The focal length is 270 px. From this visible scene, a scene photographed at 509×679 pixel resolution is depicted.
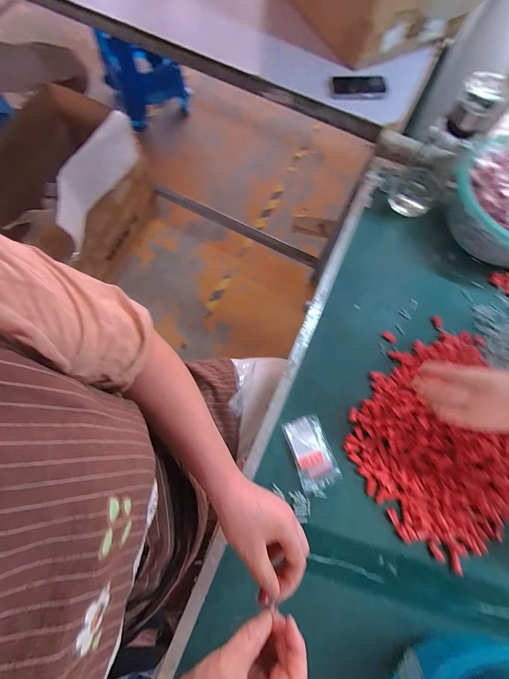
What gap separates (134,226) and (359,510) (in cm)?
139.1

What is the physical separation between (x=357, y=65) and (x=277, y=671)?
3.890 feet

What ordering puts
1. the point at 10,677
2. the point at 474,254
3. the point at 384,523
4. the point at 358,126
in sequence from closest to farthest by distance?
1. the point at 10,677
2. the point at 384,523
3. the point at 474,254
4. the point at 358,126

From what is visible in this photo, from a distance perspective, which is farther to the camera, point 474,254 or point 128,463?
point 474,254

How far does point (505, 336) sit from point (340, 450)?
393 millimetres

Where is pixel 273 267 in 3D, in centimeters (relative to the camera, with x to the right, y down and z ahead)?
(9.2, -35.5, 134.8)

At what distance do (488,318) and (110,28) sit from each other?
1204mm

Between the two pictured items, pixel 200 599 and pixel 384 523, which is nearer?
pixel 200 599

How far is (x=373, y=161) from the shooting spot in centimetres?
65.7

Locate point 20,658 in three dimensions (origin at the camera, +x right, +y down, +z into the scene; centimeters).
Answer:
(-12.4, 16.9, 14.5)

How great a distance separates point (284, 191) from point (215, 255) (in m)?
0.594

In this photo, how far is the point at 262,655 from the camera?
271 mm

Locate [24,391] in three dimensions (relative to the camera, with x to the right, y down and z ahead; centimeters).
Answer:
(-13.5, 3.0, 16.0)

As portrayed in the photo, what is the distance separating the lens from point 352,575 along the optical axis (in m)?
0.405

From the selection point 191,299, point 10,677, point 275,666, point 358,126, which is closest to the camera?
point 10,677

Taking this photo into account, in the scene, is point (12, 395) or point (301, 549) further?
point (301, 549)

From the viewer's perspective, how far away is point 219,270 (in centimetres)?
140.8

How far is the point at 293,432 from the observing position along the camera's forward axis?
18.15 inches

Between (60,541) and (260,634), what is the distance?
0.719ft

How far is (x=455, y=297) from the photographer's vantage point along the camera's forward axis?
0.551 meters

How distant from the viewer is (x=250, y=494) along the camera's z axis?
290 millimetres

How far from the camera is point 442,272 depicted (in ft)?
1.862

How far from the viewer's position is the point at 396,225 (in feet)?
1.999
